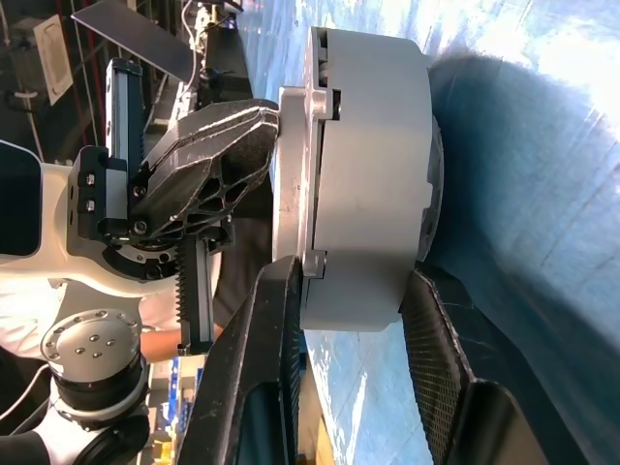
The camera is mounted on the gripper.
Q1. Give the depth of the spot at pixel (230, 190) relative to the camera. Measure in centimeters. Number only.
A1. 11.9

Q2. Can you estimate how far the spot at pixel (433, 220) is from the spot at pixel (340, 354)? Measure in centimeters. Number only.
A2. 11.9

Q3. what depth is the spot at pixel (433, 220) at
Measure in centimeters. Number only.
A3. 10.2

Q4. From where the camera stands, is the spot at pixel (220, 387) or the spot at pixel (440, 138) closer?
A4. spot at pixel (220, 387)

